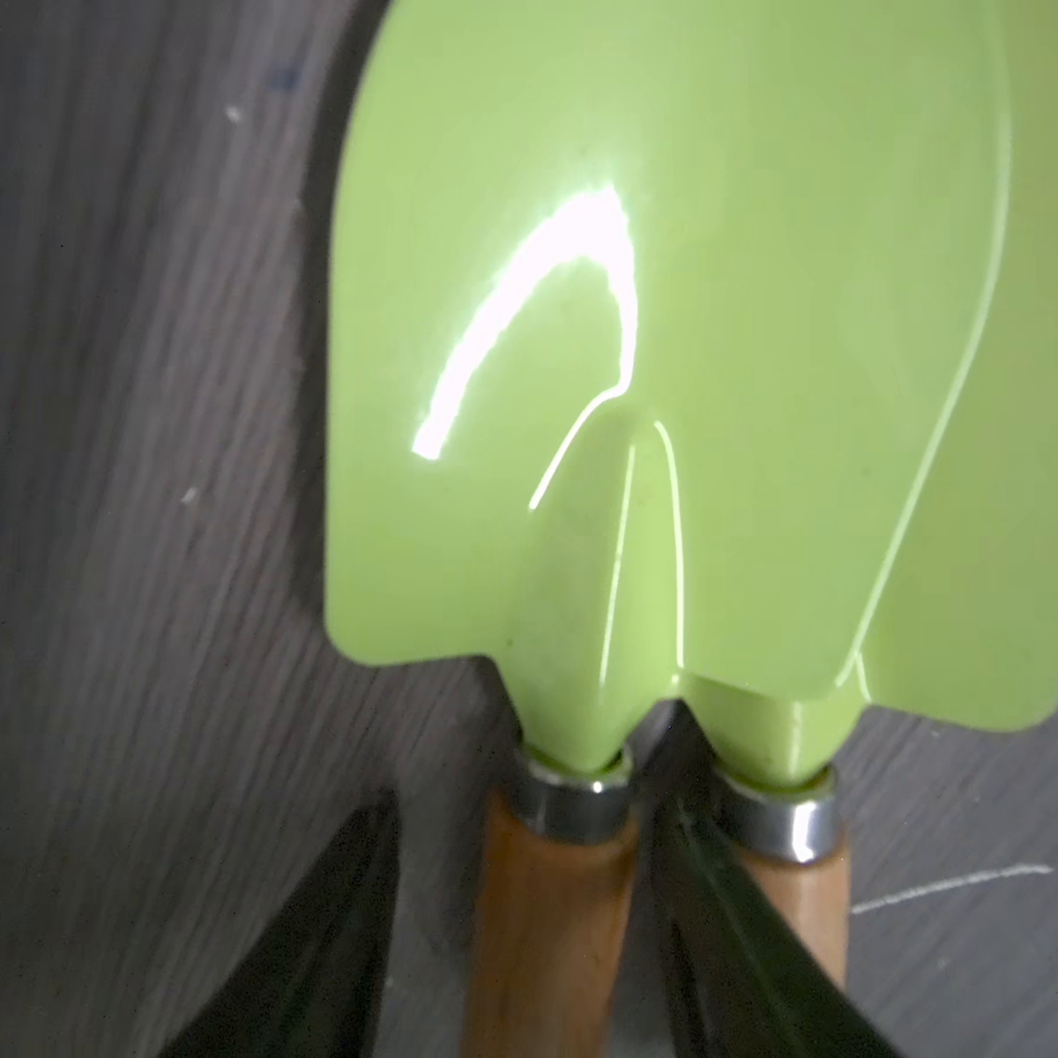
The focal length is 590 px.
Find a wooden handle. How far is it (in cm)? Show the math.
Position in the image: (555, 894)
Endpoints: (475, 924), (622, 943)
Size in the image = √((622 - 475)² + (943 - 924)²) = 148 px
Physical size ≈ 2.1 cm
Depth = focal length · physical size / size in the image = 590 · 2.1 / 148 = 8.4 cm
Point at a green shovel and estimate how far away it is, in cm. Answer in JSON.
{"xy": [748, 258], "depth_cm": 6.4}
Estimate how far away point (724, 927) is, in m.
0.07
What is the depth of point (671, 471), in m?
0.07
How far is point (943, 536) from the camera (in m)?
0.07
